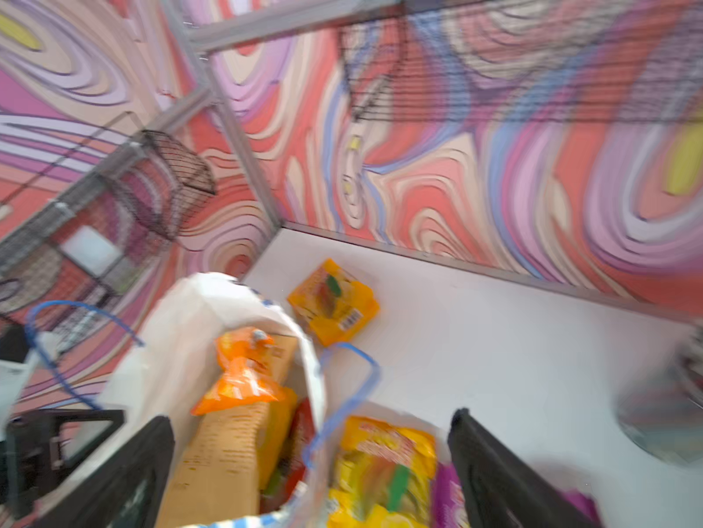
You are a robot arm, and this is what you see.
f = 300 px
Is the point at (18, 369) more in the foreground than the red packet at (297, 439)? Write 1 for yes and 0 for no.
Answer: 1
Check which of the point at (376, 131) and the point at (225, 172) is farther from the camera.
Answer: point at (225, 172)
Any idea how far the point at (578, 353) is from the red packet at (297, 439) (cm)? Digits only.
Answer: 44.0
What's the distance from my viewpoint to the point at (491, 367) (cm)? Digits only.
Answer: 51.6
